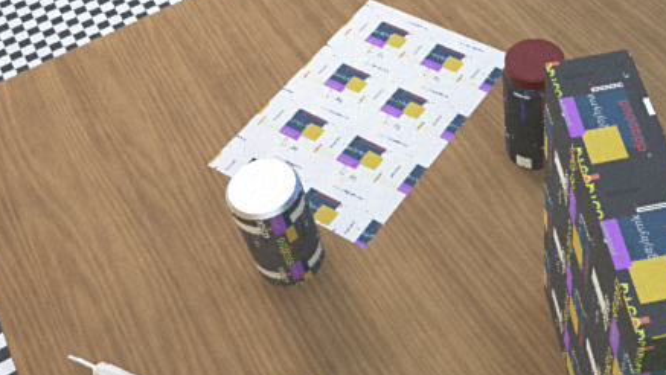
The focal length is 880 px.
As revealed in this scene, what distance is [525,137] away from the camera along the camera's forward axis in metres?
0.85

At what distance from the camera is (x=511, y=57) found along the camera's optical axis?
80.9 cm

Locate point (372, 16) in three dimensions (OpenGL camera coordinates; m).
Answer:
(0.048, 0.210, -1.078)

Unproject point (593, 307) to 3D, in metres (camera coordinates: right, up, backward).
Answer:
(0.170, -0.079, -0.567)

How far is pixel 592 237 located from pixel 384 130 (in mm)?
462

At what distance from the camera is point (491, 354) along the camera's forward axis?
79.0cm

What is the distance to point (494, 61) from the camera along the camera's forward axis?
39.26 inches

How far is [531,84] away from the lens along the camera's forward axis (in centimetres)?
79.2

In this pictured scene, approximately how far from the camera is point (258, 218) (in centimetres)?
77.8

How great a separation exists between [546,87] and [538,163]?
0.30m

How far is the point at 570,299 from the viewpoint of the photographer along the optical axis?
66.1 cm

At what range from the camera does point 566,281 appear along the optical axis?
66.7 centimetres

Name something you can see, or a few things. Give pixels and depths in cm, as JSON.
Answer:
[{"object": "box", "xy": [630, 281], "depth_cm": 47.1}, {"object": "jar", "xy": [526, 99], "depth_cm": 80.8}]
